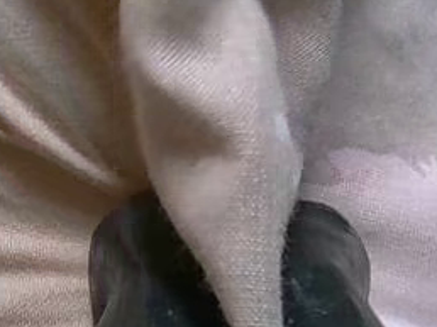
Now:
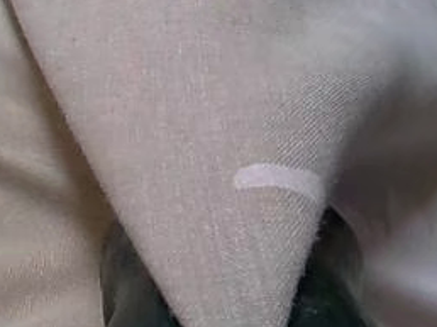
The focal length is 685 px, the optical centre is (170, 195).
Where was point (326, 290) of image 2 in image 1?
on the gripper
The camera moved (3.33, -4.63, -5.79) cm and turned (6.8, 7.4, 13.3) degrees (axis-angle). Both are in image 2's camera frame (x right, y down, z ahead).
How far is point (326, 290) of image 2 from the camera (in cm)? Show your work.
Same point in image 1: it moves with the camera, so can't triangulate
Depth ~ 6.5 cm
